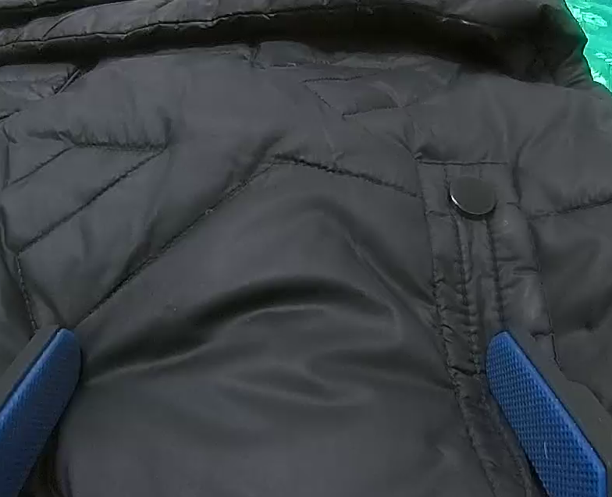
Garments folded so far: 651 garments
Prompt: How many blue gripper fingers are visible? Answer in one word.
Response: Two

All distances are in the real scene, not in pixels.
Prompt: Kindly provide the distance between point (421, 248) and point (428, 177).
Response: Approx. 1.2 in

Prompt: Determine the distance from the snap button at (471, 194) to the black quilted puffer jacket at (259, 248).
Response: Approx. 2.7 in

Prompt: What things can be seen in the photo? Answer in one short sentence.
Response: A black quilted jacket with a snap button, two blue gripper fingers and a bit of green surface are in view.

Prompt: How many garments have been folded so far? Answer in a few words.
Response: 651 garments

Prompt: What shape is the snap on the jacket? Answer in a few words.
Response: Round, like a disc

